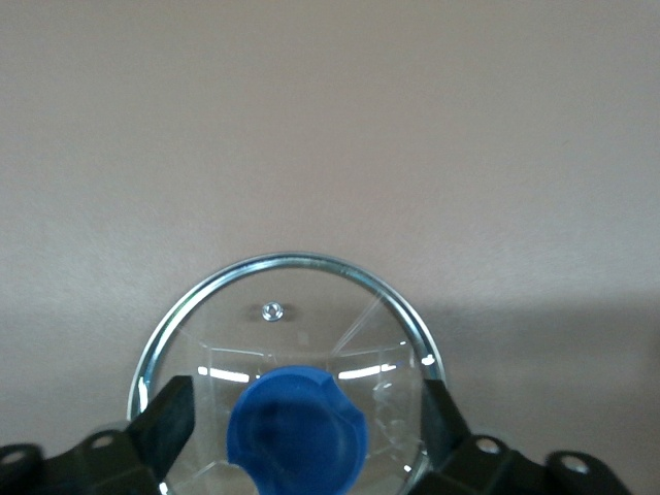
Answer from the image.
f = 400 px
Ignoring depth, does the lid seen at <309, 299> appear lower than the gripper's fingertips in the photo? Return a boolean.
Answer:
false
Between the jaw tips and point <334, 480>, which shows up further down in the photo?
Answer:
point <334, 480>
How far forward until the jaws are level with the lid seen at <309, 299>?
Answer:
0.08m
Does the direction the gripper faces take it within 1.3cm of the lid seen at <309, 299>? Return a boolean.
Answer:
false
